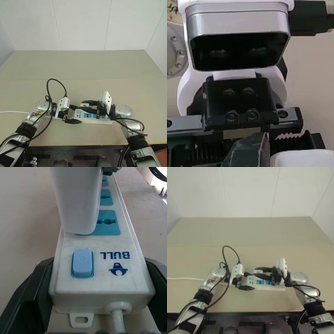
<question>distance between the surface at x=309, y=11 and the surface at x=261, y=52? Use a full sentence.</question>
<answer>The estimated distance from the surface at x=261, y=52 to the surface at x=309, y=11 is 3.1 centimetres.</answer>
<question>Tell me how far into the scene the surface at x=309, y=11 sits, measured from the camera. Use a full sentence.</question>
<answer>The distance from the camera to the surface at x=309, y=11 is 15.9 centimetres.</answer>
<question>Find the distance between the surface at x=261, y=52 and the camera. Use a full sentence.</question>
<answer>The picture puts the surface at x=261, y=52 at a depth of 15.3 centimetres.</answer>
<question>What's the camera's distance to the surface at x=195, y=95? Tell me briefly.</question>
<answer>The surface at x=195, y=95 sits 19.5 centimetres from the camera.</answer>
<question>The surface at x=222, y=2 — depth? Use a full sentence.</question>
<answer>The camera sees the surface at x=222, y=2 at a depth of 13.1 centimetres.</answer>
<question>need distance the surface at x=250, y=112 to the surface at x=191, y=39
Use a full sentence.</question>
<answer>Measured in 3D, the distance from the surface at x=250, y=112 to the surface at x=191, y=39 is 5.2 centimetres.</answer>
